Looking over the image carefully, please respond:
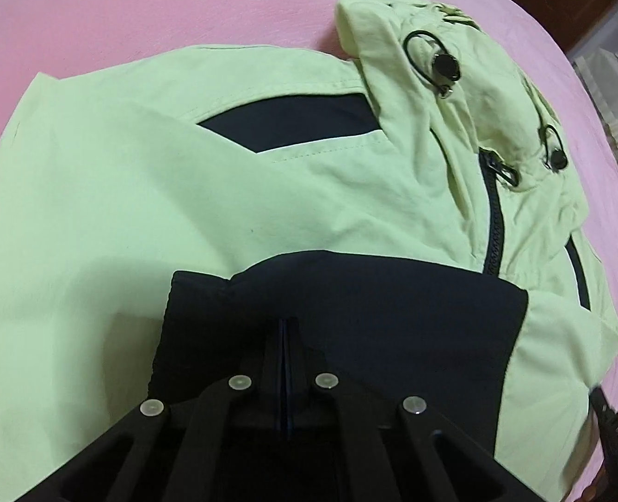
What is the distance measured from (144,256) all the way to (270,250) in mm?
65

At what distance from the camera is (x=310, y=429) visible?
6.9 cm

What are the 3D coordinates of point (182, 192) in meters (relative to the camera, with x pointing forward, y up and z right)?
(0.136, 0.031, -0.066)

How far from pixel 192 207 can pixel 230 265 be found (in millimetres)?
36

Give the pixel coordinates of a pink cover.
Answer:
[158,17]

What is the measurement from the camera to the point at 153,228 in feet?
0.427

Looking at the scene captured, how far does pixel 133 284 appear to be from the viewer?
4.80 inches

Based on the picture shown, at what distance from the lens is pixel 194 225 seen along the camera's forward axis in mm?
136

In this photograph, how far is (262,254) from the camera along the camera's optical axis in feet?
0.457

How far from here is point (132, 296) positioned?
0.396 ft

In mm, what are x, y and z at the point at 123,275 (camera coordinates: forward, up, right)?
(121, -12, -94)

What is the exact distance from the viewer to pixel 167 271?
127 mm

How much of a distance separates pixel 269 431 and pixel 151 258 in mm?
102

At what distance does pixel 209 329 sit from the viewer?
110 millimetres
